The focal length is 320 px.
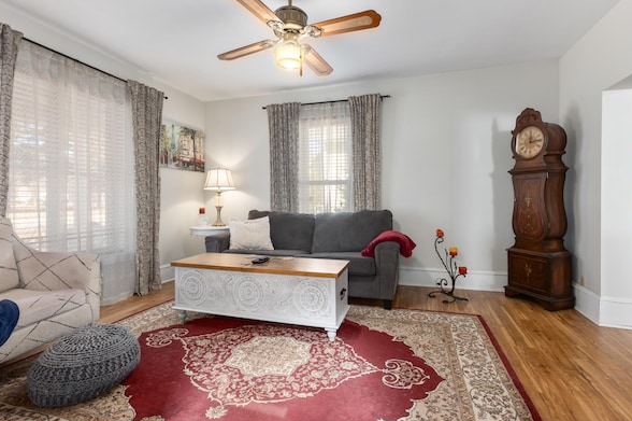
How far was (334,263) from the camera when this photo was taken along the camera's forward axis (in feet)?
8.74

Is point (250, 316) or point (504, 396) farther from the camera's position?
point (250, 316)

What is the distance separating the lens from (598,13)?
262 centimetres

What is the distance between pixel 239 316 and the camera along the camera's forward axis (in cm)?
259

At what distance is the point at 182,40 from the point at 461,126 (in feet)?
10.5

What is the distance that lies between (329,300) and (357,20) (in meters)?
1.93

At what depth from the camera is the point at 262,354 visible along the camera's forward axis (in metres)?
2.16

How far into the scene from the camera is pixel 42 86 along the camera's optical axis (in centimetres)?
278

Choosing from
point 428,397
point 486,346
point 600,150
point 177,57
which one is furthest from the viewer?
point 177,57

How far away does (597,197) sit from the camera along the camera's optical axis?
2.79 metres

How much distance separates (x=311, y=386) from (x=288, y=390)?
131 millimetres

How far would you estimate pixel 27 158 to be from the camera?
2657mm

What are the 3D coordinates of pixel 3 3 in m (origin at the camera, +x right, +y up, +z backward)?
(-2.43, 1.61, -2.49)

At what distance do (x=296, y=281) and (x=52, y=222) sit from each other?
7.51 ft

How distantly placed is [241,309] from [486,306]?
94.2 inches

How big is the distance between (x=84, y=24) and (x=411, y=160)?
11.8 ft

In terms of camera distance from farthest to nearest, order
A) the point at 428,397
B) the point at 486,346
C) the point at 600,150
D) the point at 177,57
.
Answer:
the point at 177,57 > the point at 600,150 > the point at 486,346 > the point at 428,397

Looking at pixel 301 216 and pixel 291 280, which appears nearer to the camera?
pixel 291 280

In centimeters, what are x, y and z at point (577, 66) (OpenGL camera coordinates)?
(259, 142, -311)

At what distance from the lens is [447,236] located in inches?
152

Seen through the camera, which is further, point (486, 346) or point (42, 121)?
point (42, 121)

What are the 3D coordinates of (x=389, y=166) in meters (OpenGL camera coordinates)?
(0.95, 0.57, -4.07)

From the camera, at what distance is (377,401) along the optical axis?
5.41 ft
